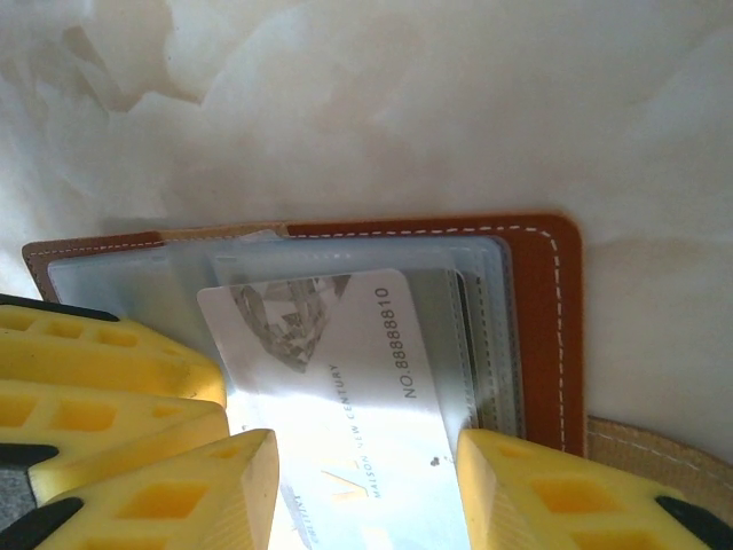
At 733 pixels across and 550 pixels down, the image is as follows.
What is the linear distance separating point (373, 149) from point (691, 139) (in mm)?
49

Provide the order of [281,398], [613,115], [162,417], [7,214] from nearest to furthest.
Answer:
[613,115] → [162,417] → [281,398] → [7,214]

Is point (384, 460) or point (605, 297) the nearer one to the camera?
point (605, 297)

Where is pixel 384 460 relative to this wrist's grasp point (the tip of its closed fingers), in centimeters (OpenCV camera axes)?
(0.3, 0.6, 1.1)

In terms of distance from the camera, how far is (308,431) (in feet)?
0.37

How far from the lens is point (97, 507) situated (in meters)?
0.06

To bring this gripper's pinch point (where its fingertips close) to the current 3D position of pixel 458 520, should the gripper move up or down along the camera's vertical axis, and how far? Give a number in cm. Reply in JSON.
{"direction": "down", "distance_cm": 2.0}

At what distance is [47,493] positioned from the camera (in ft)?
0.23

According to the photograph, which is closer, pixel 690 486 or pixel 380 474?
pixel 690 486

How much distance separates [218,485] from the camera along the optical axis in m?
0.07

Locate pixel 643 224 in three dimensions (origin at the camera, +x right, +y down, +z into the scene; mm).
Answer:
(42, -8, 67)

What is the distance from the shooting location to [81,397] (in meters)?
0.09

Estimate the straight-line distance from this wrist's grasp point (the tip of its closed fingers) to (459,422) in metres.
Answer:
0.02

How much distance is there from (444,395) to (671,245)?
4.7cm

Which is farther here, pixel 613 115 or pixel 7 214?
pixel 7 214

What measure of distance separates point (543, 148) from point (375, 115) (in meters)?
0.03

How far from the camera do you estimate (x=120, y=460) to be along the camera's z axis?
0.08 m

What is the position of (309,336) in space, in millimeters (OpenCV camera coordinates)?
(-13, 12, 99)

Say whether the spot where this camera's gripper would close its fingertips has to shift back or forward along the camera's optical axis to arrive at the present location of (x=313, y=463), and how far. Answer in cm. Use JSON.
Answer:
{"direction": "forward", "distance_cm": 2.4}

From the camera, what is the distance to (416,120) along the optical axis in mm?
78

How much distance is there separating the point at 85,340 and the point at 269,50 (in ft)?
0.27

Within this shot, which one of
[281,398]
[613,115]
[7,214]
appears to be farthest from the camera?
[7,214]

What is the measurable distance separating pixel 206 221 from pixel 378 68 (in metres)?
0.06

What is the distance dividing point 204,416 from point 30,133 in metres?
0.11

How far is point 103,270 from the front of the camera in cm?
13.4

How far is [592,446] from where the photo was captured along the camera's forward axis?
86mm

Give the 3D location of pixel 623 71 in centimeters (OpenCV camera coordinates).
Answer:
(3.5, -2.8, 6.1)
